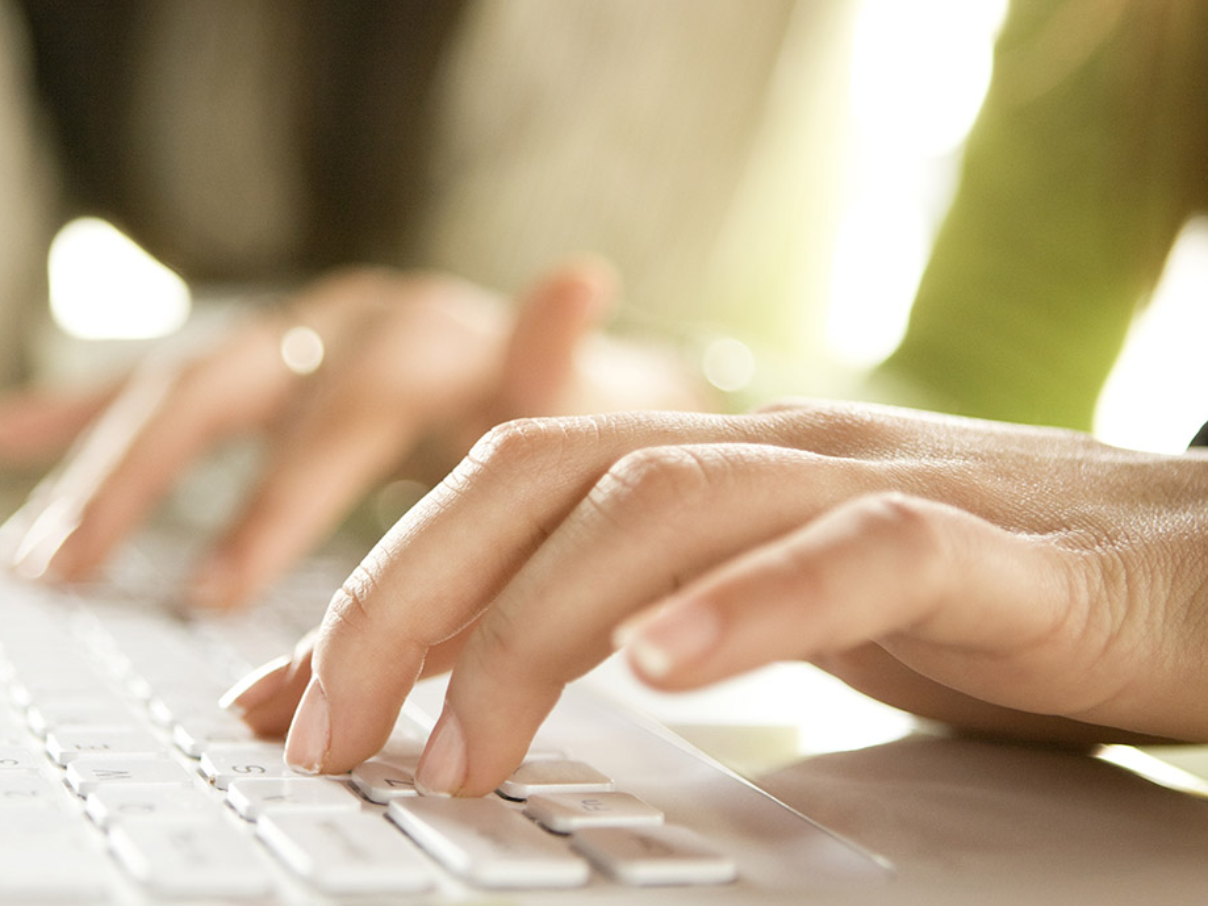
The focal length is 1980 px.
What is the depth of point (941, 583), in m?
0.212
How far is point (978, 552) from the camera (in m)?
0.215
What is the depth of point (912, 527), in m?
0.211
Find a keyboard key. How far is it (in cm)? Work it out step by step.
Pixel: (488, 842)
Edge pixels: (388, 806), (589, 877)
Size in pixels = √((589 − 388)² + (877 − 806)²) = 213 px
Actual size ≈ 2.2 cm
Distance from the camera = focal length × actual size ÷ size in pixels = 1980 × 2.2 ÷ 213 = 20.5 cm
